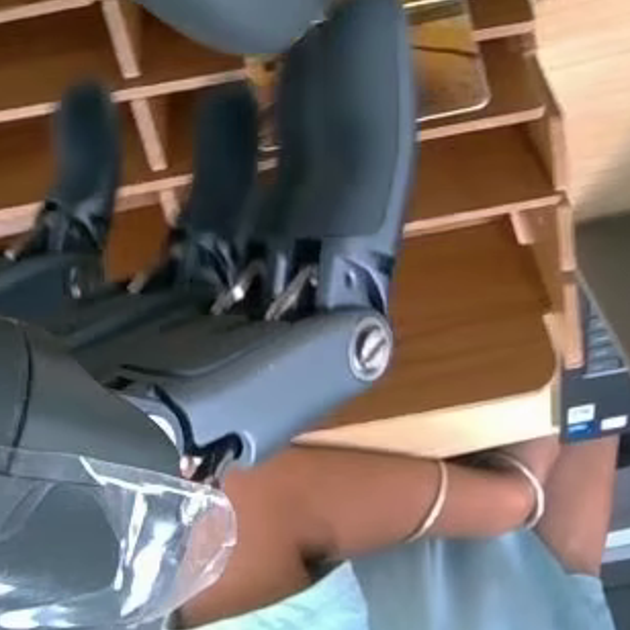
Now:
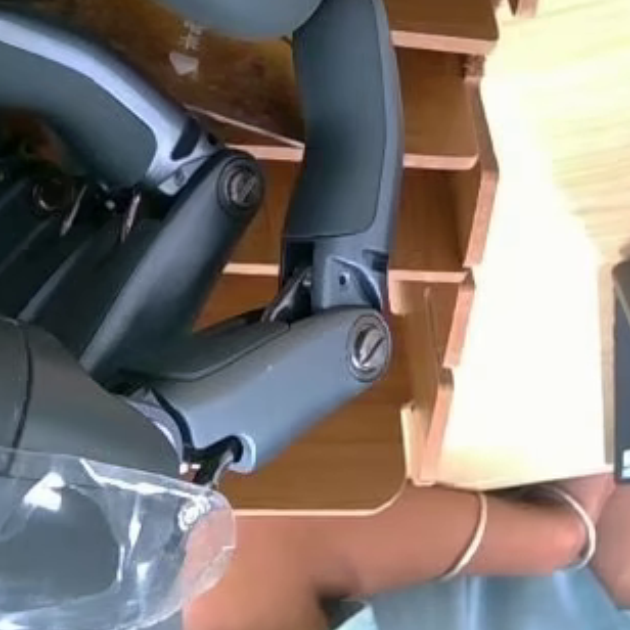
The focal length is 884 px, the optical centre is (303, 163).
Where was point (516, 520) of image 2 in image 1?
[473, 484]
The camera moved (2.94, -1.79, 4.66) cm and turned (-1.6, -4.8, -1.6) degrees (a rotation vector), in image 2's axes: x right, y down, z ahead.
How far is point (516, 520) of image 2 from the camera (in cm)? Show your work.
Match in image 1: (473, 484)
Lens distortion: small
With the camera's turn undone = (473, 484) rotated by (1.6, 4.8, 1.6) degrees = (540, 468)
Parallax in y = 468 - 520 = -52 px
Pixels from centre = 468 - 163 = 305 px
Depth = (focal length * move down - pixels from centre * move ahead) / parallax = (884 * (-1.79) - 305 * 4.66) / (-52) = (-1582.36 - 1421.3) / (-52) = -3003.66 / (-52) = 57.8 cm
